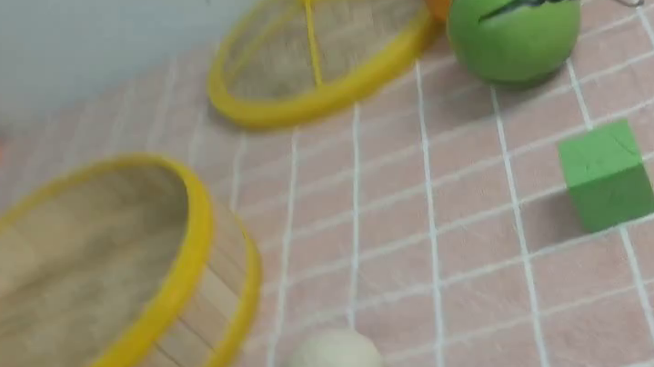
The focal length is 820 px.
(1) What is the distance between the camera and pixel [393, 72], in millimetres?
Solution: 579 mm
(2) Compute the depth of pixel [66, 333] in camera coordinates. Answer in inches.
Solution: 20.0 in
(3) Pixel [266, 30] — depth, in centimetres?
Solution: 66.4 cm
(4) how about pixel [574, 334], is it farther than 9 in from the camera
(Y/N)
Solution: Y
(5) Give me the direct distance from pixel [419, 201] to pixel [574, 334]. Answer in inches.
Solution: 5.6 in
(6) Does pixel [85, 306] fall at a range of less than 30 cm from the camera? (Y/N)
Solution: N
